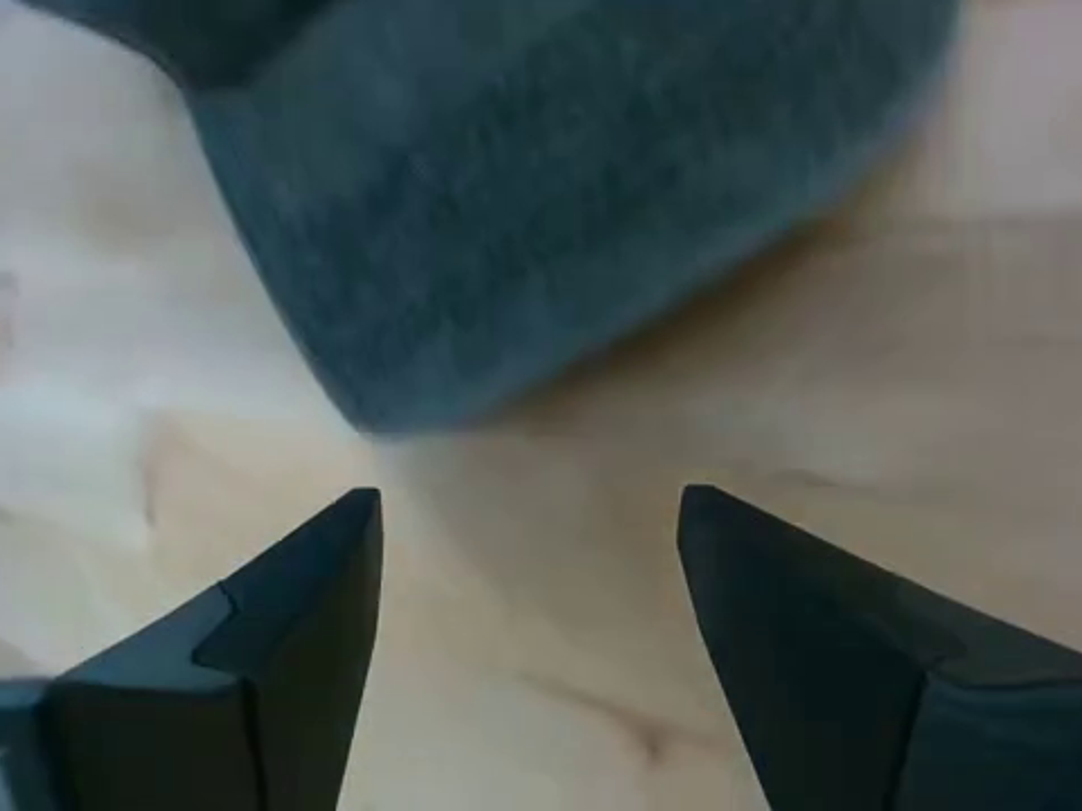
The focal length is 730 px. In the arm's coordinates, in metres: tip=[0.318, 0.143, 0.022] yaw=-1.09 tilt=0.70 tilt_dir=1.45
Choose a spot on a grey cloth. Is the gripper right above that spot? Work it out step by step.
Grey cloth: pixel (508, 167)
Going straight down, the gripper lands at: (639, 509)
Offset right in the image ≈ -0.025 m
Offset up in the image ≈ 0.067 m
Image right, in the arm's axes = (cos(yaw), sin(yaw)) = (cos(-1.09), sin(-1.09)) = (0.462, -0.887)
Image up, in the arm's axes = (-sin(yaw), cos(yaw)) = (0.887, 0.462)
Move = offset right × image right + offset up × image up = -0.025 × (0.462, -0.887) + 0.067 × (0.887, 0.462) = (0.048, 0.053) m
Goal = tip + move = (0.318, 0.143) + (0.048, 0.053) = (0.366, 0.196) m
Distance to move = √(0.048² + 0.053²) = 0.072 m
Lined up (within 0.02 m)? 0.072 ≥ 0.02, so no
